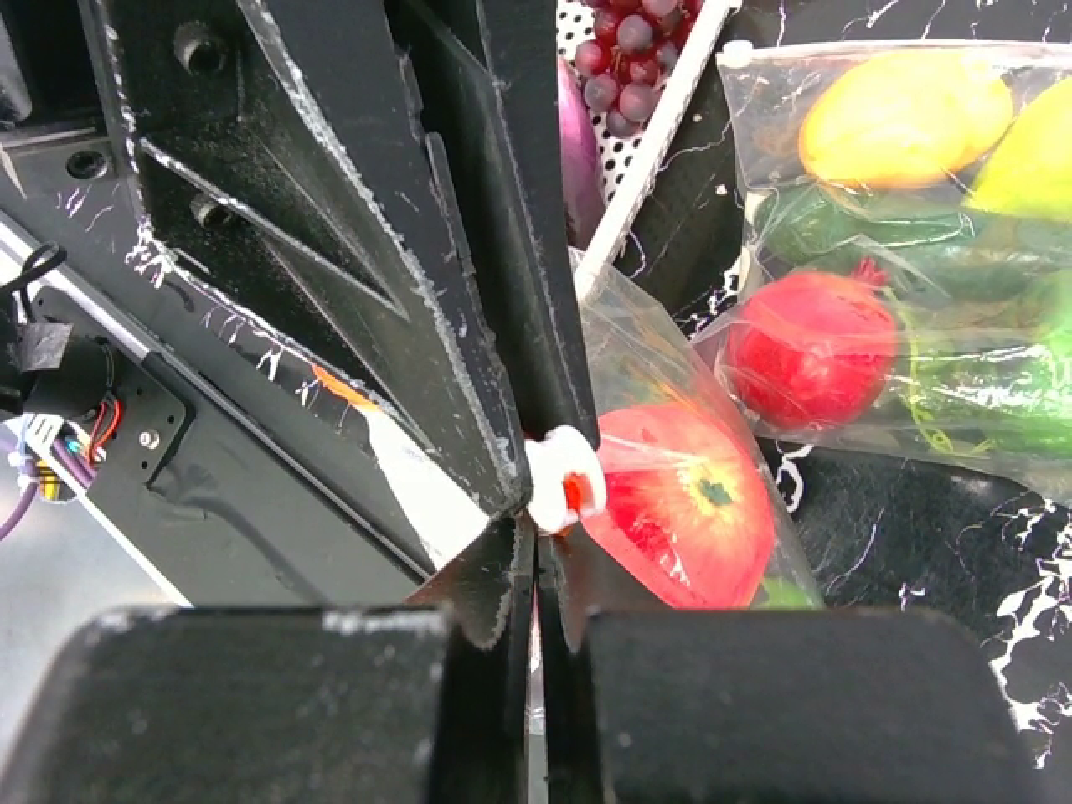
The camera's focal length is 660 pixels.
Hey, how wide's the slider?

1.2 centimetres

Pick the farther one: the red fruit or the slider.
a: the red fruit
b: the slider

a: the red fruit

I'd like to know the distance between the red fruit at pixel (x=689, y=501) and the slider at pixel (x=561, y=478).
a: 2.6 centimetres
b: 9.2 centimetres
c: 17.1 centimetres
d: 4.9 centimetres

b: 9.2 centimetres

